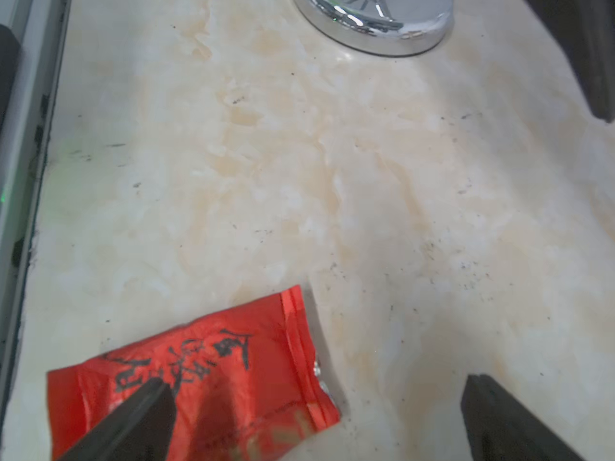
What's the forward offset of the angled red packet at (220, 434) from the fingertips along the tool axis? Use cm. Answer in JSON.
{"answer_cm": 1.7}

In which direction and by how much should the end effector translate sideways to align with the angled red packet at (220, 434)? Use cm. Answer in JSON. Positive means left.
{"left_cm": 4.3}

